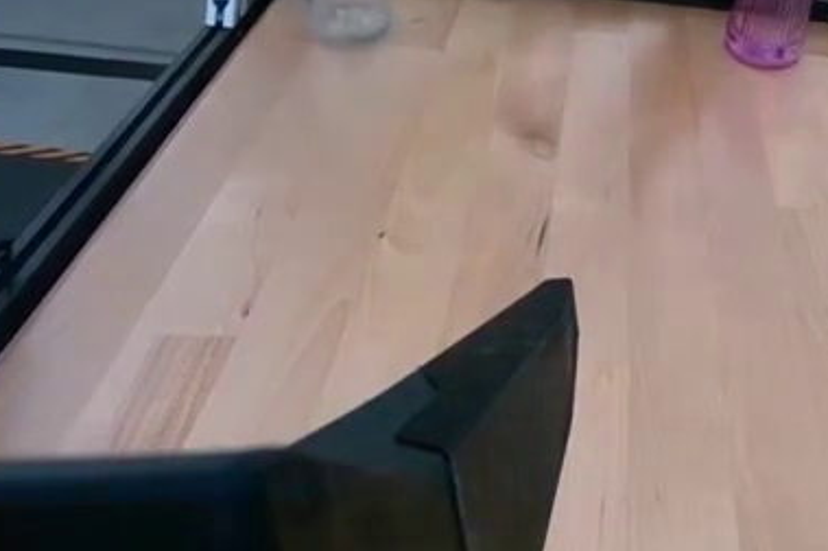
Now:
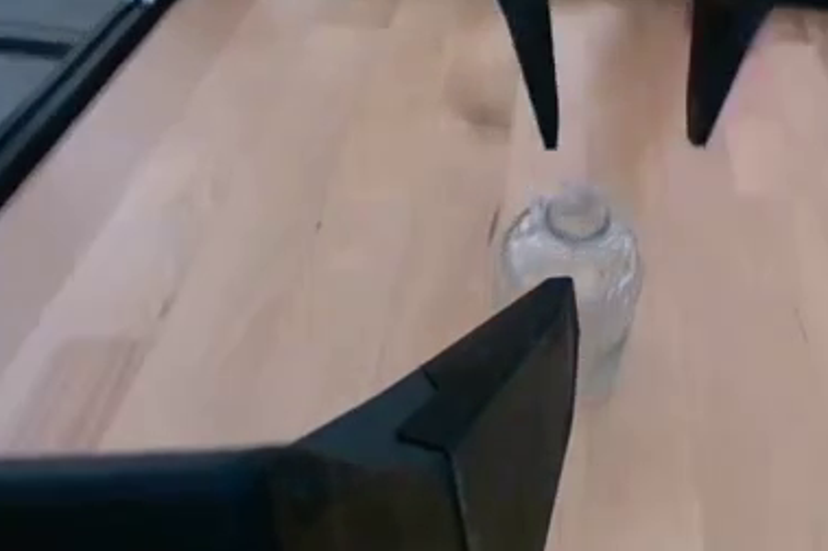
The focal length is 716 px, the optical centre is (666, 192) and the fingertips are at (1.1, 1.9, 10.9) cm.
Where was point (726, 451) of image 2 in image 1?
[760, 453]
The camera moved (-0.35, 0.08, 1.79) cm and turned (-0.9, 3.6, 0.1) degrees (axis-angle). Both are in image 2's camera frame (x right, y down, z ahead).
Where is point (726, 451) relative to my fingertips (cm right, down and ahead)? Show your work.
In image 1: (760, 453)
Lens distortion: small
Without the rotation = (760, 453) rotated by (0.9, -3.6, -0.1) degrees = (715, 439)
Parallax in y = 439 - 451 = -12 px
Pixels from centre = 439 - 192 = 247 px
Depth = (focal length * move down - pixels from centre * move ahead) / parallax = (716 * 0.08 - 247 * 1.79) / (-12) = (57.28 - 442.13) / (-12) = -384.85 / (-12) = 32.1 cm
Right of the camera = (x - centre x) * depth / focal length = (726 - 666) * 32.1 / 716 = 2.7 cm
Down from the camera = (y - centre y) * depth / focal length = (451 - 192) * 32.1 / 716 = 11.6 cm
From the fingertips = (right, down, depth) - fingertips = (2.7, 11.6, 32.1) - (1.1, 1.9, 10.9) = (1.6, 9.7, 21.2) cm
Would closing now pinch that exact spot? no
